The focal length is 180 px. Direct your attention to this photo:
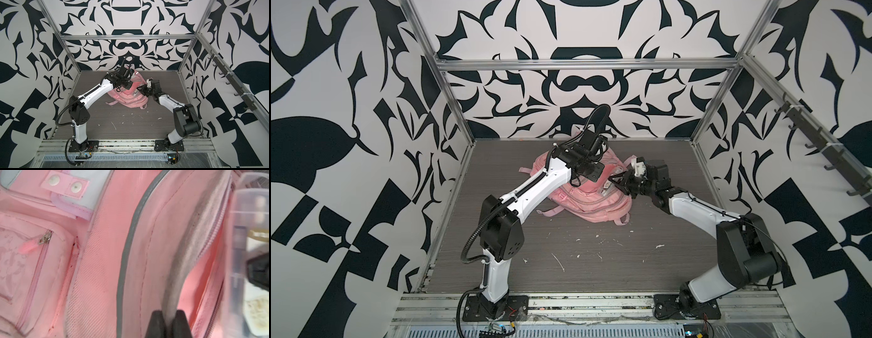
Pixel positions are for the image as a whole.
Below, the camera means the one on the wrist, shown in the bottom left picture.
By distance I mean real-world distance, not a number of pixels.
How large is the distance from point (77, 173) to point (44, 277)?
0.123 meters

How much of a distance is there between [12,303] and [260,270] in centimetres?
25.4

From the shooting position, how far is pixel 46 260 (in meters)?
0.233

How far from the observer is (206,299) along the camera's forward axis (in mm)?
149

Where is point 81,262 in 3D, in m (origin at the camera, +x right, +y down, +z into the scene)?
(-0.054, 0.007, 0.208)

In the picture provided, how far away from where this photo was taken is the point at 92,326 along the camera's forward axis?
190 mm

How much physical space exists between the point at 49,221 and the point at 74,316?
0.112m

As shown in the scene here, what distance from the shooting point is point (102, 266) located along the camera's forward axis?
7.83 inches

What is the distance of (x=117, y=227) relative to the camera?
19.9 centimetres

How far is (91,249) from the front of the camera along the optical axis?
20.7 cm

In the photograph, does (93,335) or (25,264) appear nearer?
(93,335)

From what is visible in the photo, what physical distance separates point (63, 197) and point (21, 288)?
0.108m

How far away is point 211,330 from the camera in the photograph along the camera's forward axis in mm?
156

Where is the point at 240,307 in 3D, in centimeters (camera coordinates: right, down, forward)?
(7.8, 3.6, 12.9)

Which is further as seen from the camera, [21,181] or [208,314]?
[21,181]

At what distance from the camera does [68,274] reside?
23.2 centimetres

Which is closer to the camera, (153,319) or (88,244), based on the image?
(153,319)
